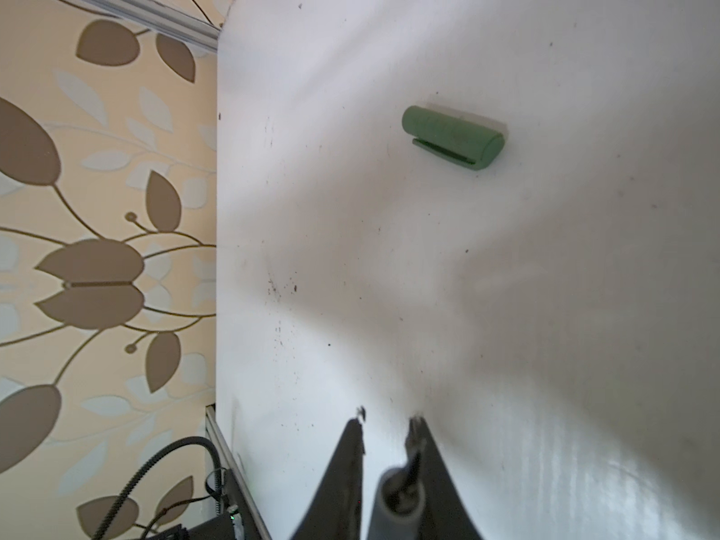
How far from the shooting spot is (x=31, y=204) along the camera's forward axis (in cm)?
53.9

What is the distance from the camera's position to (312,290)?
27.1 cm

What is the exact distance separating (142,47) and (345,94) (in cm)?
62.2

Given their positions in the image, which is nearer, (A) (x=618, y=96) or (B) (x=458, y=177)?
(A) (x=618, y=96)

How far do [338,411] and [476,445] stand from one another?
12.7 cm

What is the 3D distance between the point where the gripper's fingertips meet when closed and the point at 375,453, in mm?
121

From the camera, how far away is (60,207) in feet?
1.828

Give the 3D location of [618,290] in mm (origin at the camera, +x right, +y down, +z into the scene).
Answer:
(83, 6, 90)

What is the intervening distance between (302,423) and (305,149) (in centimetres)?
23.9

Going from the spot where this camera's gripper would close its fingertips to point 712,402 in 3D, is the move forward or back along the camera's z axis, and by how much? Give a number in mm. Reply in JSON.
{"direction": "back", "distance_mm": 22}

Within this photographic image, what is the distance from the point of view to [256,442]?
414mm

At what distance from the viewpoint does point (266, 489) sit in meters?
0.381

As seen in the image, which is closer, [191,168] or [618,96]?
[618,96]

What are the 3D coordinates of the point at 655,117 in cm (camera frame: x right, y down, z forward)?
(8.8, -4.2, 8.1)

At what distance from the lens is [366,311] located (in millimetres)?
205

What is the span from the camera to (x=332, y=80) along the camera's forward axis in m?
0.239

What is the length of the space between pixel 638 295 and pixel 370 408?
16.1cm

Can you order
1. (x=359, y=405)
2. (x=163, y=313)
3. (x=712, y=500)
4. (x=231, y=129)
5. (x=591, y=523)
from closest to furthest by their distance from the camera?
(x=712, y=500)
(x=591, y=523)
(x=359, y=405)
(x=231, y=129)
(x=163, y=313)

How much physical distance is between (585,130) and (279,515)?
420 mm

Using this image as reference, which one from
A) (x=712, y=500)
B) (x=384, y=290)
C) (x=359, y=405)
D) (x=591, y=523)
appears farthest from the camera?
(x=359, y=405)

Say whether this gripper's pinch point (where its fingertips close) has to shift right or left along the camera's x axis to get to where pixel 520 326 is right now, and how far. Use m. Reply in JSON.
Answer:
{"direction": "right", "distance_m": 0.057}

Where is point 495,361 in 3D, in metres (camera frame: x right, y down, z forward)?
(0.059, 0.037, 0.126)

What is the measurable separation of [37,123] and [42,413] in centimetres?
44.9

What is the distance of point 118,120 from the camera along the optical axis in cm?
59.3

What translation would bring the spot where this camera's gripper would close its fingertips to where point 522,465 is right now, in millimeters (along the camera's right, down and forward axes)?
(58, 25, 22)

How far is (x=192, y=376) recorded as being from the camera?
678 millimetres

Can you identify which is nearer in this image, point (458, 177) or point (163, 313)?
point (458, 177)
